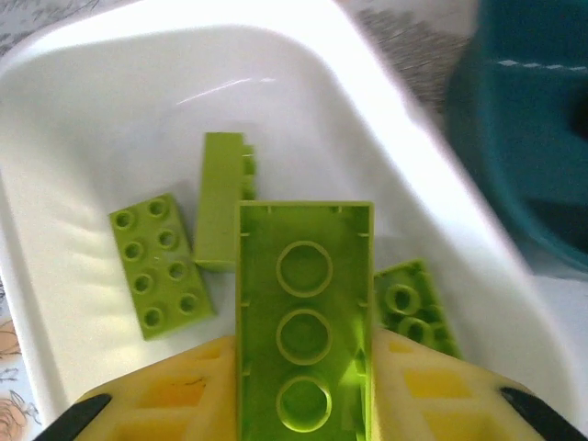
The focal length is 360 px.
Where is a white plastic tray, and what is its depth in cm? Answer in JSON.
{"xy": [113, 96], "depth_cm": 18.2}
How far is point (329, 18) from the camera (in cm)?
16.4
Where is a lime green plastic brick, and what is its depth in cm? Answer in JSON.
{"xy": [305, 276], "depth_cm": 8.8}
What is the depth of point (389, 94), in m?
0.15
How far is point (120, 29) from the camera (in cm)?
15.9
